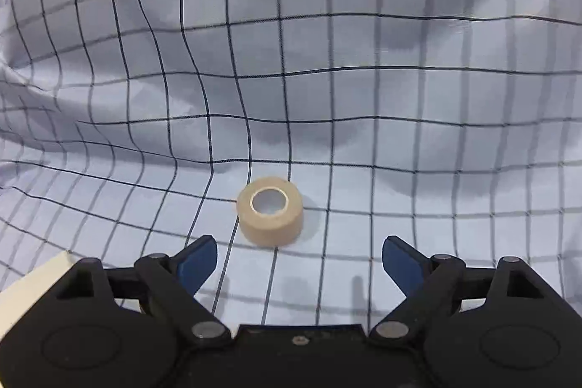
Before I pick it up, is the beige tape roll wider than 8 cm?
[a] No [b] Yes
a
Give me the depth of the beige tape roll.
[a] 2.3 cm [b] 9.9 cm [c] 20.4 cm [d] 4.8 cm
c
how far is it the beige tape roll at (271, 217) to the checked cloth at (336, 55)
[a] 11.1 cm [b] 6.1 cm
a
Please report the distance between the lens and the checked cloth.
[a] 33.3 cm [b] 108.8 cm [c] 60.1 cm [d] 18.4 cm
d
